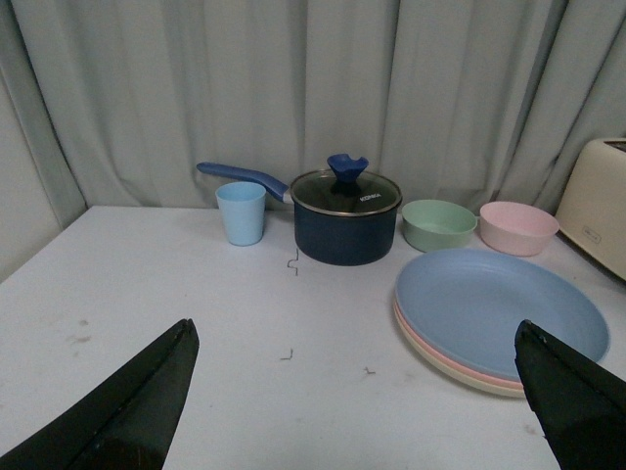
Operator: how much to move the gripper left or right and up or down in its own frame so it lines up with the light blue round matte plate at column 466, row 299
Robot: right: 19.0 centimeters, then down: 24.8 centimeters
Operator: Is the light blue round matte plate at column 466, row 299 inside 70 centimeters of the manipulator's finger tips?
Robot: yes
